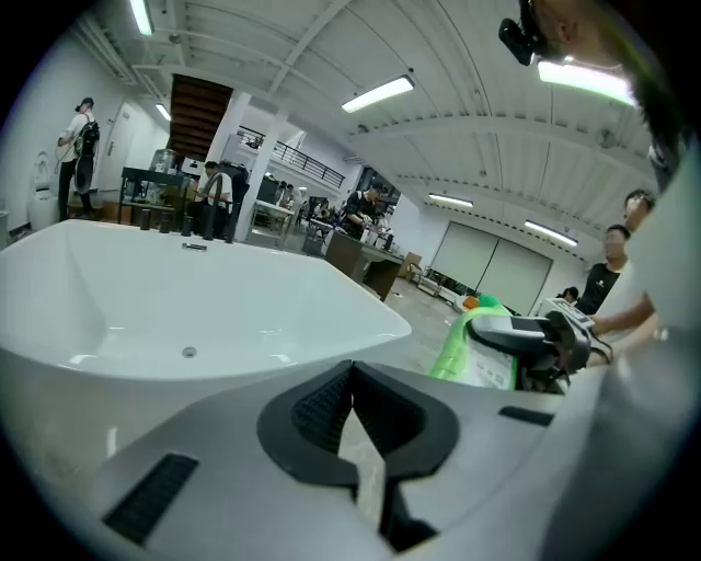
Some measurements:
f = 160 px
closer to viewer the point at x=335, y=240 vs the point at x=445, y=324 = the point at x=335, y=240
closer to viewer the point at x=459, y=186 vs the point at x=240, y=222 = the point at x=240, y=222
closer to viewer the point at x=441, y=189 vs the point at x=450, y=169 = the point at x=450, y=169
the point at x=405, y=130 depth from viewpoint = 2.10 m
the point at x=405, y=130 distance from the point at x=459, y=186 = 2.03 m
